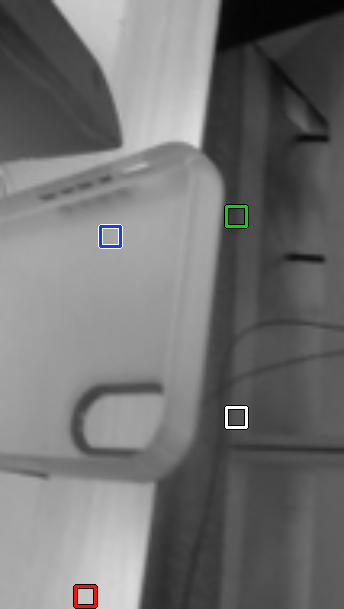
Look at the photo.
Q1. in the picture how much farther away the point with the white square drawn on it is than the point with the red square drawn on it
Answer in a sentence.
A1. The gap is 1.311 m.

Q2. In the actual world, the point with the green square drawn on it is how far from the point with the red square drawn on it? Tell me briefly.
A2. About 1.501 m, straight-line.

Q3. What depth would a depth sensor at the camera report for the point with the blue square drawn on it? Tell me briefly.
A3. 0.145 m, roughly.

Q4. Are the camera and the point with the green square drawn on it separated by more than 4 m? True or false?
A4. false

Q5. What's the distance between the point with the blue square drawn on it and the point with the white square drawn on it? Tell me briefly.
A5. Approximately 1.516 m.

